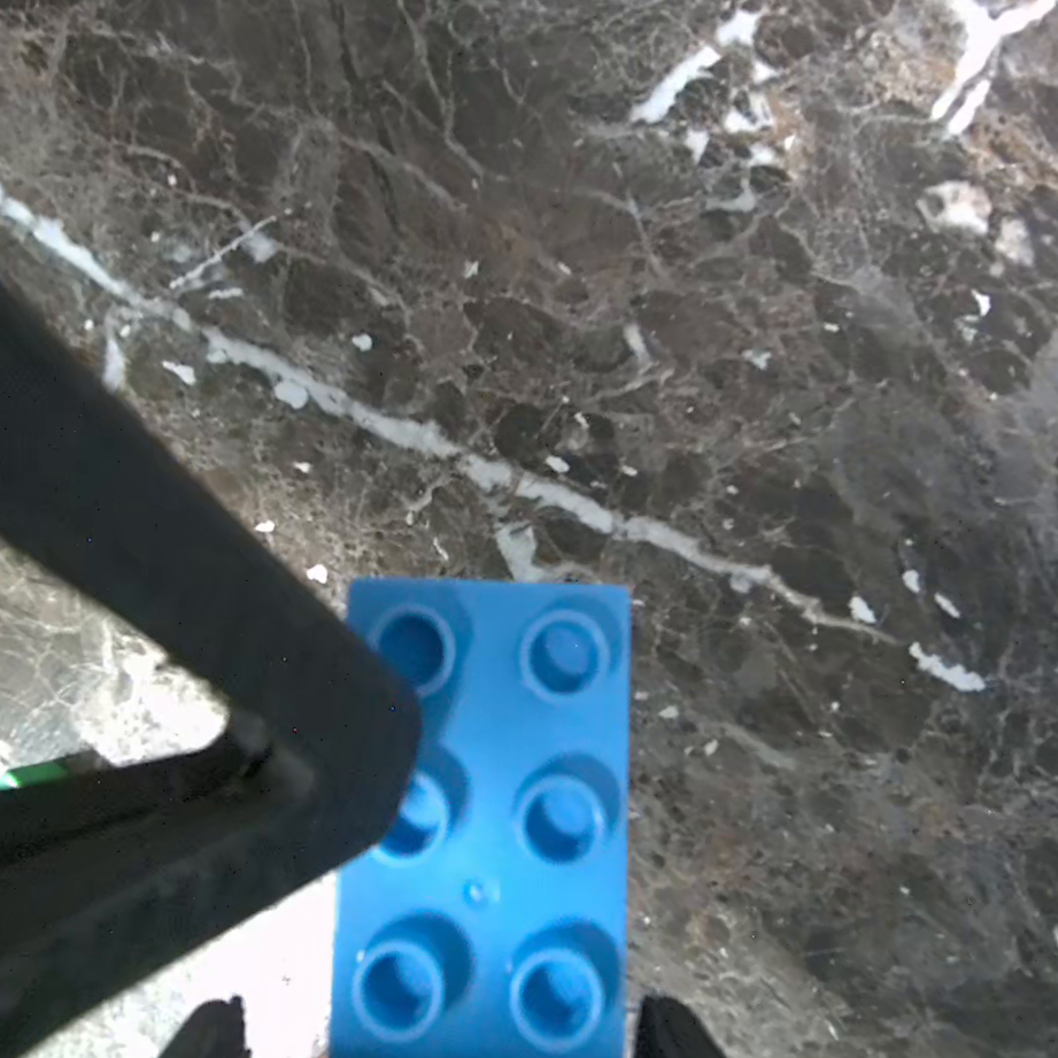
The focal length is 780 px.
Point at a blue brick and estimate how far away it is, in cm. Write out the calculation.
Location: (479, 840)
Edges: (337, 910), (625, 918)
Span in pixels = sqrt((625 - 337)^2 + (918 - 910)^2) = 288 px
True span ≈ 3.1 cm
Distance from the camera = focal length * true span / span in pixels = 780 * 3.1 / 288 = 8.4 cm
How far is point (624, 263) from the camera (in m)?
0.19
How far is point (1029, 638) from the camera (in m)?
0.18
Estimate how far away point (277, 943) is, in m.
0.18
